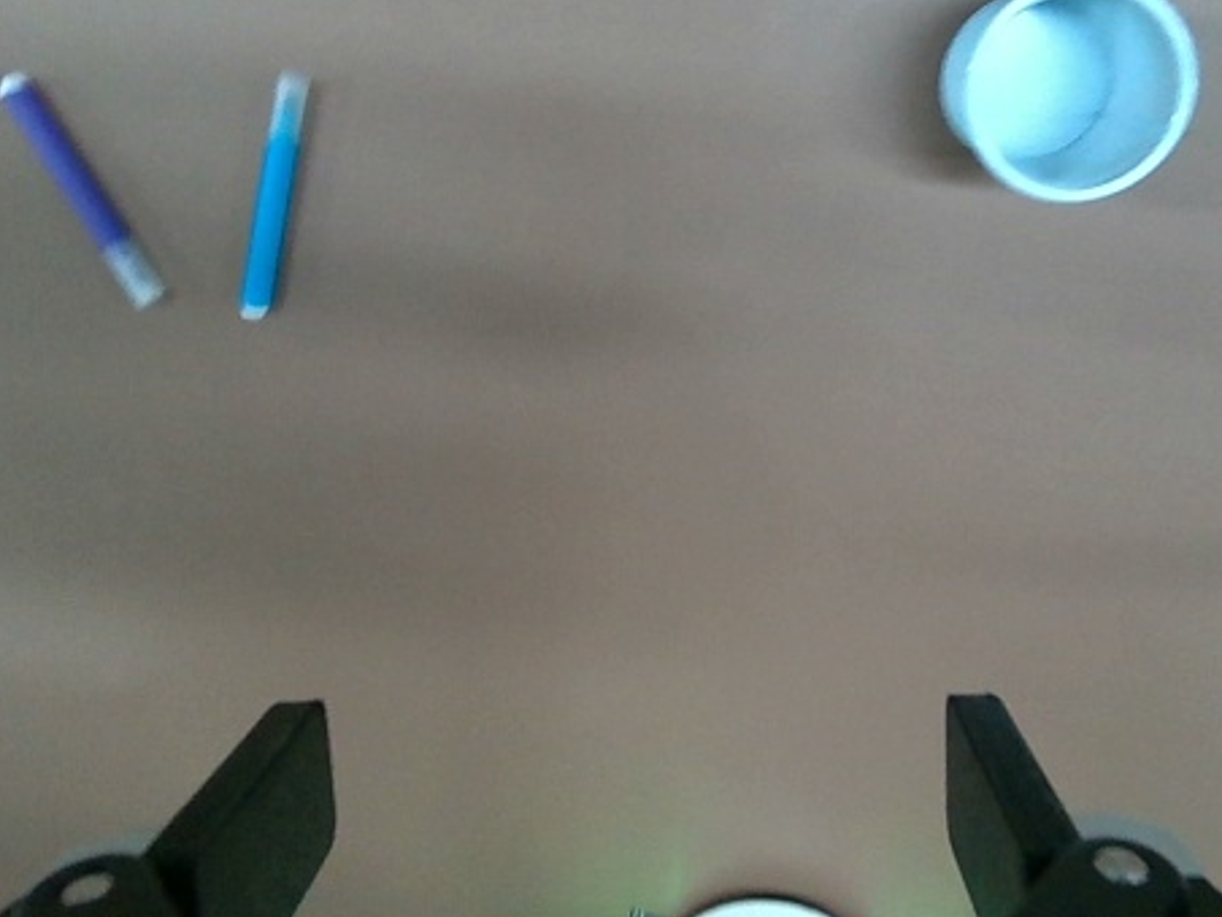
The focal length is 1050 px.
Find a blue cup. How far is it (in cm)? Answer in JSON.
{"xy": [1071, 82], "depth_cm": 50.4}
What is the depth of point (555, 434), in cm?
58.8
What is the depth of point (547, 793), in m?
0.668
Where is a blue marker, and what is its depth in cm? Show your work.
Position in the image: (274, 196)
Endpoints: (253, 320), (296, 75)
Size in pixels = √((296 - 253)² + (320 - 75)²) = 249 px
Actual size ≈ 13.5 cm
Distance = focal length · actual size / size in pixels = 1050 · 13.5 / 249 = 56.9 cm
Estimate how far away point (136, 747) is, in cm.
68.4
